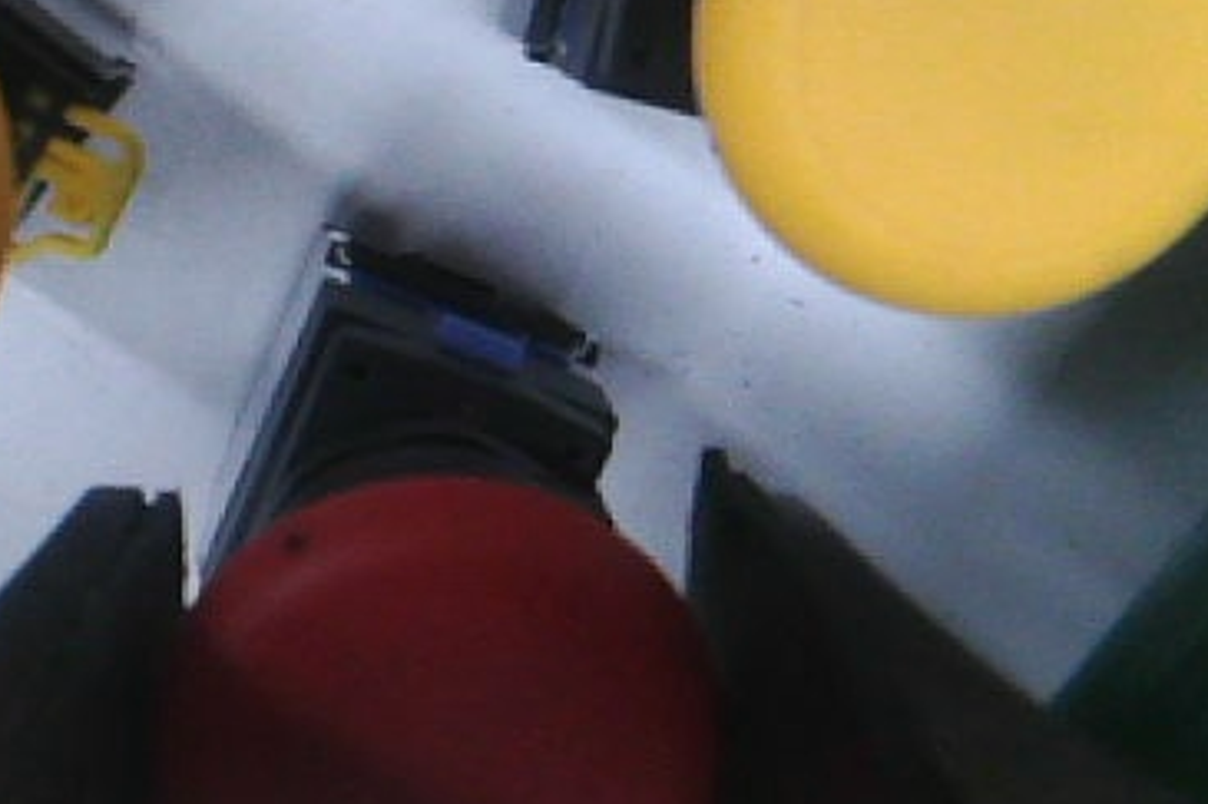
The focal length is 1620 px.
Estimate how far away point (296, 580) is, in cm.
10.9
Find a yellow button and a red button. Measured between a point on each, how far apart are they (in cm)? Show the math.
Yellow button: pixel (997, 21), depth ~ 10.1 cm
Red button: pixel (438, 739), depth ~ 11.0 cm
Offset across the image ~ 5.9 cm
Depth offset = 11.0 - 10.1 = 0.9 cm
Straight-line distance = sqrt(offset across the image**2 + depth offset**2) = sqrt(5.9**2 + 0.9**2) = 6.0 cm
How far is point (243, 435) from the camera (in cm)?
16.8
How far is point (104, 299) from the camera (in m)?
0.18
